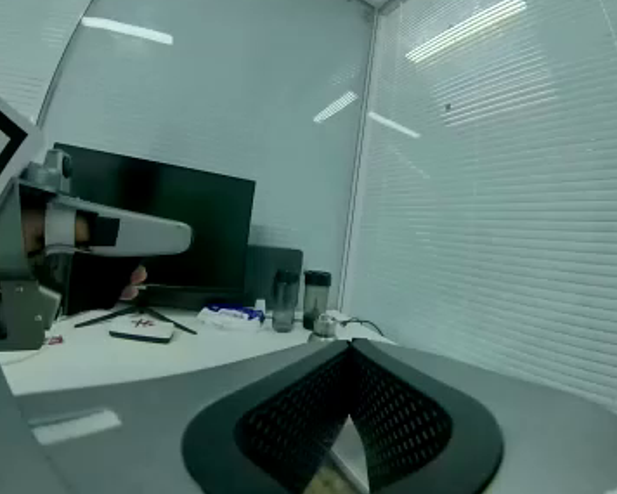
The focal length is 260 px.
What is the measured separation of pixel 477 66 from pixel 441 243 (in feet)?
1.859

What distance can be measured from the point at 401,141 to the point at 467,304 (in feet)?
2.066

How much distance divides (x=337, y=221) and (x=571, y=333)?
0.919 meters

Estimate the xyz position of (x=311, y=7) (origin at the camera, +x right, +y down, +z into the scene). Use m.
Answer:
(-0.031, -1.100, 0.928)

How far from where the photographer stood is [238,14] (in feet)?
2.697

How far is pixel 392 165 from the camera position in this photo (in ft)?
3.056

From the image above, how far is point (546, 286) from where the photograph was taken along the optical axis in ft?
1.422

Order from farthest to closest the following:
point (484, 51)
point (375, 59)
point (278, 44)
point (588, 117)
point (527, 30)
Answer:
point (375, 59) > point (278, 44) > point (484, 51) > point (527, 30) > point (588, 117)

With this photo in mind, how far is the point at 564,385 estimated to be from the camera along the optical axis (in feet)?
1.233

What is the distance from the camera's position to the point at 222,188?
784 mm

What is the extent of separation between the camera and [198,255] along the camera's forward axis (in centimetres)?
77.8

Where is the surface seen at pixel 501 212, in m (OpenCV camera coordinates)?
(0.478, -0.076, 0.538)

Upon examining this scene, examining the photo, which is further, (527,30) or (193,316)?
(193,316)

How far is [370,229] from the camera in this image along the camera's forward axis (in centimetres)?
104.5

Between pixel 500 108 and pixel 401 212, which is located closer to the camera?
pixel 500 108

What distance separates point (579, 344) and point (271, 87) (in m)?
1.248

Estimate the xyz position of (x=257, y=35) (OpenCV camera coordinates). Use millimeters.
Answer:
(-241, -846, 871)

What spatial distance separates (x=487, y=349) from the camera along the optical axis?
0.556 meters

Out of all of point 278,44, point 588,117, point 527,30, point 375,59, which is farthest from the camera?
point 375,59

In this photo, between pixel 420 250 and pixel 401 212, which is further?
pixel 401 212

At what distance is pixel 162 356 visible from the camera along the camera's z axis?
58.3cm

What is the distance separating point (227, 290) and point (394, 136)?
82.4cm

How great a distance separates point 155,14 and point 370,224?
118.9 cm
